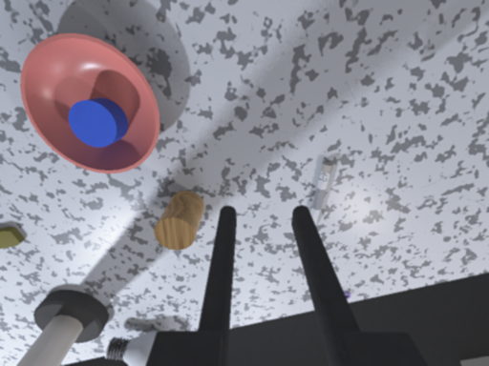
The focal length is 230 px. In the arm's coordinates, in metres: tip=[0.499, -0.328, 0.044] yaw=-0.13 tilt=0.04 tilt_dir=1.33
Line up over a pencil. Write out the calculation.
Pencil: pixel (321, 190)
Where the gripper would land: (257, 165)
Offset right in the picture: about 0.065 m
Offset up in the picture: about -0.023 m
Picture right, in the arm's axes = (cos(yaw), sin(yaw)) = (cos(-0.13), sin(-0.13)) = (0.992, -0.130)
Picture up, in the arm's axes = (-sin(yaw), cos(yaw)) = (0.130, 0.992)
Move = offset right * picture right + offset up * picture up = 0.065 * (0.992, -0.130) + (-0.023) * (0.130, 0.992) = (0.061, -0.031) m
New position = tip + move = (0.499, -0.328) + (0.061, -0.031) = (0.560, -0.359) m
Length of the move = sqrt(0.061^2 + (-0.031)^2) = 0.068 m
Lined up to begin with (within 0.02 m)? 0.068 >= 0.02, so no
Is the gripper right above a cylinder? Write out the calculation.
Cylinder: pixel (180, 221)
Where the gripper would land: (257, 165)
Offset right in the picture: about -0.069 m
Offset up in the picture: about -0.031 m
Picture right, in the arm's axes = (cos(yaw), sin(yaw)) = (cos(-0.13), sin(-0.13)) = (0.992, -0.130)
Picture up, in the arm's axes = (-sin(yaw), cos(yaw)) = (0.130, 0.992)
Move = offset right * picture right + offset up * picture up = -0.069 * (0.992, -0.130) + (-0.031) * (0.130, 0.992) = (-0.072, -0.022) m
New position = tip + move = (0.499, -0.328) + (-0.072, -0.022) = (0.427, -0.350) m
Length of the move = sqrt((-0.072)^2 + (-0.022)^2) = 0.075 m
Lined up (within 0.02 m)? 0.075 >= 0.02, so no
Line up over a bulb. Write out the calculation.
Bulb: pixel (131, 349)
Where the gripper would land: (257, 165)
Offset right in the picture: about -0.171 m
Offset up in the picture: about -0.255 m
Picture right, in the arm's axes = (cos(yaw), sin(yaw)) = (cos(-0.13), sin(-0.13)) = (0.992, -0.130)
Picture up, in the arm's axes = (-sin(yaw), cos(yaw)) = (0.130, 0.992)
Move = offset right * picture right + offset up * picture up = -0.171 * (0.992, -0.130) + (-0.255) * (0.130, 0.992) = (-0.203, -0.231) m
New position = tip + move = (0.499, -0.328) + (-0.203, -0.231) = (0.296, -0.559) m
Length of the move = sqrt((-0.203)^2 + (-0.231)^2) = 0.308 m
Lined up to begin with (within 0.02 m)? 0.308 >= 0.02, so no
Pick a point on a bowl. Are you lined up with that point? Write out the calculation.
Bowl: pixel (85, 77)
Where the gripper would land: (257, 165)
Offset right in the picture: about -0.145 m
Offset up in the picture: about 0.082 m
Picture right, in the arm's axes = (cos(yaw), sin(yaw)) = (cos(-0.13), sin(-0.13)) = (0.992, -0.130)
Picture up, in the arm's axes = (-sin(yaw), cos(yaw)) = (0.130, 0.992)
Move = offset right * picture right + offset up * picture up = -0.145 * (0.992, -0.130) + 0.082 * (0.130, 0.992) = (-0.133, 0.100) m
New position = tip + move = (0.499, -0.328) + (-0.133, 0.100) = (0.366, -0.228) m
Length of the move = sqrt((-0.133)^2 + 0.100^2) = 0.166 m
Lined up (within 0.02 m)? 0.166 >= 0.02, so no
